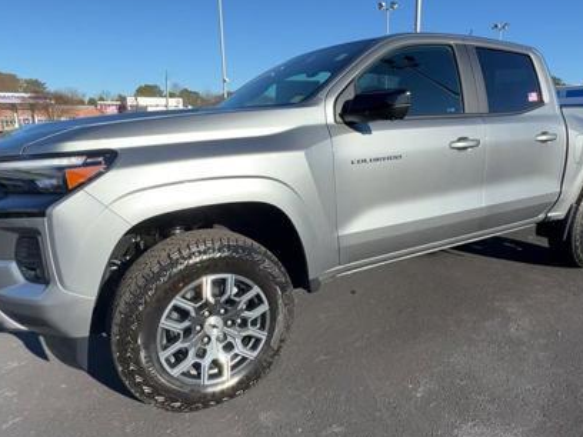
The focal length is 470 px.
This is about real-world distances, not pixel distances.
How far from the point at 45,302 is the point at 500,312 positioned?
116 inches

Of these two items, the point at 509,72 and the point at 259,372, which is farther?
the point at 509,72

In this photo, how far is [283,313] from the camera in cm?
253

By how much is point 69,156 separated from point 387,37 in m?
2.03

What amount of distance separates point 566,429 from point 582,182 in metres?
2.54

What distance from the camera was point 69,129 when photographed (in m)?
2.17

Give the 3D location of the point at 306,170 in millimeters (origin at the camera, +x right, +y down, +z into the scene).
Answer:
(80, -251, 2453)

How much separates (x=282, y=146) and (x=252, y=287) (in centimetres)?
75

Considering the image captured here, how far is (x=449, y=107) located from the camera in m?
3.13

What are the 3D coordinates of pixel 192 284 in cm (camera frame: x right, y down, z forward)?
(-47, 32, 226)

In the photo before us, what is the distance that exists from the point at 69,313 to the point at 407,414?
1.65 metres

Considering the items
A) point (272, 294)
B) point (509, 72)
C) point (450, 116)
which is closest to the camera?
point (272, 294)

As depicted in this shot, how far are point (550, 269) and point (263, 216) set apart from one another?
3098mm

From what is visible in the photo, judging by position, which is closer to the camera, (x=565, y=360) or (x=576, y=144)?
(x=565, y=360)

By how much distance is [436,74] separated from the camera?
3.16 metres

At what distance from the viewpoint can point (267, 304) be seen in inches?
97.9

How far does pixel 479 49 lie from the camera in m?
3.41

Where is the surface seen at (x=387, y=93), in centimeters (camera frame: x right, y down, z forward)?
(49, -64, 238)

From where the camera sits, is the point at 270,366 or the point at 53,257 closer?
the point at 53,257

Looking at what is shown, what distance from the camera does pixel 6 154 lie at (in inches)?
82.0

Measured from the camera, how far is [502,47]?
141 inches

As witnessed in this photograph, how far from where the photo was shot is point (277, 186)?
7.80 ft

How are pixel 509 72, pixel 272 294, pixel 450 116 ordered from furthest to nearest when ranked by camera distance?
pixel 509 72
pixel 450 116
pixel 272 294
